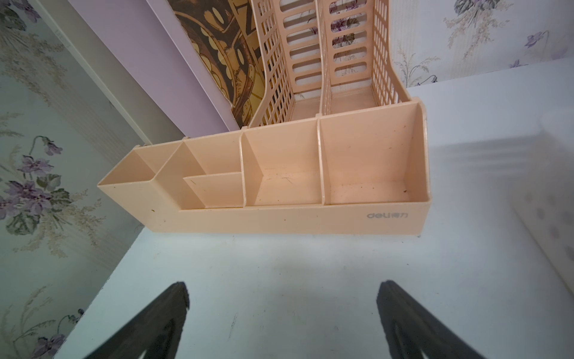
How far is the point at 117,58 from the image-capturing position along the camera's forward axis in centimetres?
19.1

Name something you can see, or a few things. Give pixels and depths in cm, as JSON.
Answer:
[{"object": "file organizer", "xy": [310, 214], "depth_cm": 18.5}, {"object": "brown-and-gold patterned cover", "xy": [229, 52], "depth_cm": 25.1}, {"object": "pink folder", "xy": [161, 62], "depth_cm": 19.2}]

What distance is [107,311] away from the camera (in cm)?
21.6

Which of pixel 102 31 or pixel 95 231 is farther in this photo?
pixel 95 231

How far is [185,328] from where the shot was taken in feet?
0.60

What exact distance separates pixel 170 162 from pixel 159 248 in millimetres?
116

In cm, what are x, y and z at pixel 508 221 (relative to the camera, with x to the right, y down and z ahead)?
(19.1, 3.6, 17.1)

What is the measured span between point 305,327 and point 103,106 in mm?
381

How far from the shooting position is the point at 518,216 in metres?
0.17

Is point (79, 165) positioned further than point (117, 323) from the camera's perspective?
Yes

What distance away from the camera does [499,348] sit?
0.409ft

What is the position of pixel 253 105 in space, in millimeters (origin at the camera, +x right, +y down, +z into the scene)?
(-43, -95, 287)

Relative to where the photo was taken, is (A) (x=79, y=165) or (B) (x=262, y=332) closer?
(B) (x=262, y=332)

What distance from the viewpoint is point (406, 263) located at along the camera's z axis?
0.17m

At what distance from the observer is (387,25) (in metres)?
0.24

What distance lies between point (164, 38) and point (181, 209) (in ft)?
0.52

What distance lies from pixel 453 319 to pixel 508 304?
0.04 metres

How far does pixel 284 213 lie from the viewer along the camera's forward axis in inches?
7.53
